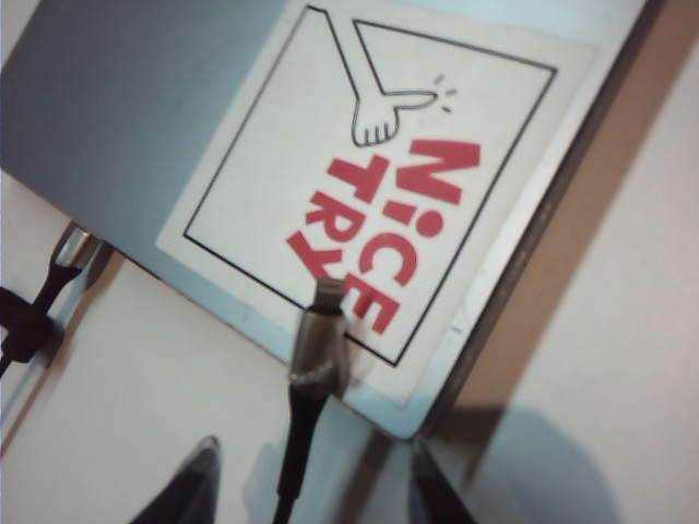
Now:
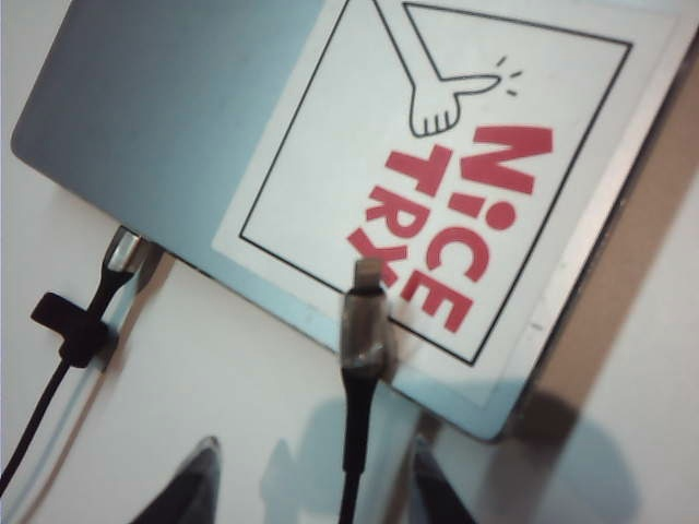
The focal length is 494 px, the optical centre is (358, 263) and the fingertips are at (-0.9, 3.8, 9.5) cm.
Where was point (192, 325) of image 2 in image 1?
[138, 324]
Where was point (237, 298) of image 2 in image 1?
[183, 298]
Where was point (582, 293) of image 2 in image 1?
[506, 295]
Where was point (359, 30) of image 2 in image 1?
[312, 43]
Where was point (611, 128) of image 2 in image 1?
[533, 146]
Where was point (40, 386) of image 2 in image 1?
out of view
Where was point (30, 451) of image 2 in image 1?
out of view
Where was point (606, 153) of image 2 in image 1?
[528, 169]
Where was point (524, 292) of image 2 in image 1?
[447, 296]
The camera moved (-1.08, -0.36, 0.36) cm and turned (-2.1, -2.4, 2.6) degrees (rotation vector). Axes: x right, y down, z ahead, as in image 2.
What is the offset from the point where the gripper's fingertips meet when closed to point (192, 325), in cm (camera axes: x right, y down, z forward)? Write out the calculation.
In image 1: (138, 324)
Lens distortion: small
Without the rotation = (138, 324) rotated by (2.1, 2.4, -2.6) degrees = (166, 314)
Disparity in x = 166 - 192 = -26 px
Pixels from centre = 166 - 358 = -192 px
Depth = (focal length · move right - pixels from centre · move ahead) / disparity = (494 · (-1.08) - (-192) · 0.36) / (-26) = (-533.52 - (-69.12)) / (-26) = -464.4 / (-26) = 17.9 cm
Right of the camera = (x - centre x) · depth / focal length = (192 - 358) · 17.9 / 494 = -6.0 cm
Down from the camera = (y - centre y) · depth / focal length = (325 - 263) · 17.9 / 494 = 2.2 cm
Offset = (right, down, depth) - fingertips = (-6.0, 2.2, 17.9) - (-0.9, 3.8, 9.5) = (-5.1, -1.6, 8.4) cm
Would the fingertips close on that exact spot? no
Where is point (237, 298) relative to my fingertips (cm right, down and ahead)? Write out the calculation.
In image 1: (183, 298)
Lens distortion: small
Without the rotation = (183, 298) rotated by (2.1, 2.4, -2.6) degrees = (208, 287)
Disparity in x = 208 - 237 = -29 px
Pixels from centre = 208 - 358 = -150 px
Depth = (focal length · move right - pixels from centre · move ahead) / disparity = (494 · (-1.08) - (-150) · 0.36) / (-29) = (-533.52 - (-54)) / (-29) = -479.52 / (-29) = 16.5 cm
Right of the camera = (x - centre x) · depth / focal length = (237 - 358) · 16.5 / 494 = -4.0 cm
Down from the camera = (y - centre y) · depth / focal length = (298 - 263) · 16.5 / 494 = 1.2 cm
Offset = (right, down, depth) - fingertips = (-4.0, 1.2, 16.5) - (-0.9, 3.8, 9.5) = (-3.1, -2.6, 7.0) cm
Would the fingertips close on that exact spot? no
